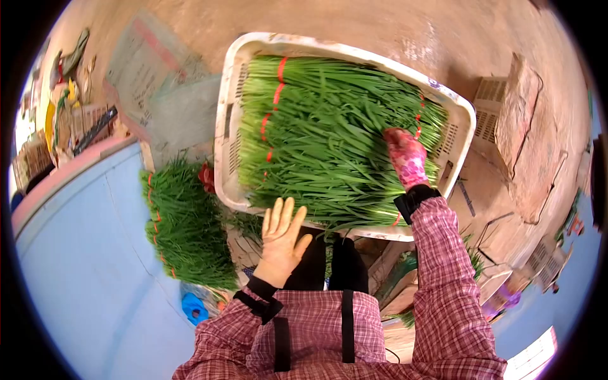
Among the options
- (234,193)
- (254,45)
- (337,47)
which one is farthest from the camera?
(234,193)

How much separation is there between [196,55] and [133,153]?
24.06 inches

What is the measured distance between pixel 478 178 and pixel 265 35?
1222mm

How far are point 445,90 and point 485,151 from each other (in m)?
0.448

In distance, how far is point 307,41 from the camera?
33.3 cm

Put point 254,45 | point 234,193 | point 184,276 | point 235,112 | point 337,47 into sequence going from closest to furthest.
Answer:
point 337,47 → point 254,45 → point 235,112 → point 234,193 → point 184,276

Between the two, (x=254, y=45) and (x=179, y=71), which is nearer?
(x=254, y=45)

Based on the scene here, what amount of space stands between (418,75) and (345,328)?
0.601 meters

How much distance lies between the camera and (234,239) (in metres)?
1.023

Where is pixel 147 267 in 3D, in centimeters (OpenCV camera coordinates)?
(-99.3, 51.8, 81.0)

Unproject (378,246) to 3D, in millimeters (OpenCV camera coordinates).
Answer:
(390, 353, 1019)

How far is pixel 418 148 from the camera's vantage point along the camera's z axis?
13.52 inches

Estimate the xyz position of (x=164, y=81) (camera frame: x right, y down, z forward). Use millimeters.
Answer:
(-619, -436, 583)

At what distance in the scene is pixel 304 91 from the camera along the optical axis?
1.424 ft

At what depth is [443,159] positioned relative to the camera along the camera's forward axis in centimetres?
50.4

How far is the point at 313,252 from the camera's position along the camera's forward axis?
2.182 ft

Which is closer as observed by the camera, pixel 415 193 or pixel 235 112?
pixel 415 193

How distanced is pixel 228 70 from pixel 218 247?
3.035 ft

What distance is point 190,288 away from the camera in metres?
1.177

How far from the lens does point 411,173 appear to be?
1.149ft

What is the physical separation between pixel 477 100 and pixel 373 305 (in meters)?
0.946

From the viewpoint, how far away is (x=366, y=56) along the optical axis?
342 millimetres

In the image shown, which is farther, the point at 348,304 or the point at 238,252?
the point at 238,252
